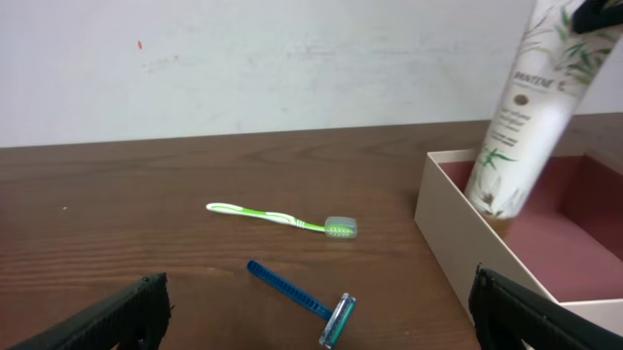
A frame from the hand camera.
Q: If a horizontal line swept up the image from its bottom edge, which would it touch first, the green toothbrush seen at <341, 227> or the blue razor seen at <336, 317>?
A: The blue razor
Q: If you rotated this photo by 180 degrees, would the blue razor seen at <336, 317> be the lower of the two, compared with the white Pantene tube seen at <561, 54>?
A: No
Q: For a narrow frame that holds only half the photo, right or left, which half should go in so the white Pantene tube seen at <561, 54> is excluded?
A: Left
Q: To drag a cursor across this photo from the white Pantene tube seen at <561, 54> to the green toothbrush seen at <341, 227>, which way would you move the mouse, right or left?
A: Left
